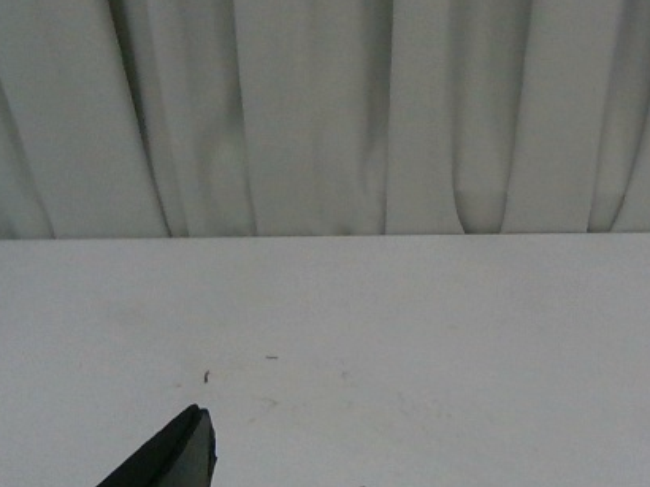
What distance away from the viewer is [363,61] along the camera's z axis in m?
0.57

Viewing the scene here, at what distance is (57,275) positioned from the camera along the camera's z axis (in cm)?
66.5

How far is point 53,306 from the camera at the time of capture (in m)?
0.61

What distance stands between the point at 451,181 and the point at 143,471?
0.56 m

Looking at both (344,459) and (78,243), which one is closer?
(344,459)

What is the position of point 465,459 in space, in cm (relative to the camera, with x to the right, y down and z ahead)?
(9.6, 14.8, 41.9)

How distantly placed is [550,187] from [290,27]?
0.29 meters

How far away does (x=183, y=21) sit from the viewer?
564mm

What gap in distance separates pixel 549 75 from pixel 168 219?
1.339ft

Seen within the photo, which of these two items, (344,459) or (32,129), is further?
(32,129)

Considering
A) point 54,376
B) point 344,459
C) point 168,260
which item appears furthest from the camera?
point 168,260

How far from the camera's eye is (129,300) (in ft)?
2.01

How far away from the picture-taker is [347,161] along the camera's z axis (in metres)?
0.62

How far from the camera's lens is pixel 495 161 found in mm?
613

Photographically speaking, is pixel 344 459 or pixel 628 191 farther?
pixel 628 191

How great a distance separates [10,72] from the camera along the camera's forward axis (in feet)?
1.91

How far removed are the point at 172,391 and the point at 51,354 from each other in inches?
4.91

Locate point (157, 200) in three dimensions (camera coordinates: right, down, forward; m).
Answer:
(-0.170, -0.044, 0.672)

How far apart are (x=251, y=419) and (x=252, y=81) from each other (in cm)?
28.9

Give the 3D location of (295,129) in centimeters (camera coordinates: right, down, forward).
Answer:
(-2.6, -10.6, 59.7)

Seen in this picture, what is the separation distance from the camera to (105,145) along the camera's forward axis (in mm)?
627

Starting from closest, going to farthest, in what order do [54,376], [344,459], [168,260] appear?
[344,459]
[54,376]
[168,260]

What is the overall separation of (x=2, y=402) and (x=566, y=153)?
52.9 cm
